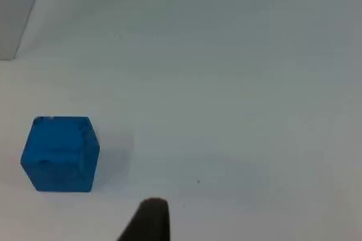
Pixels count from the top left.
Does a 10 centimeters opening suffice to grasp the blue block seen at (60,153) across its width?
Yep
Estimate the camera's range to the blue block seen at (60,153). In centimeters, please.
41.9 centimeters, roughly.
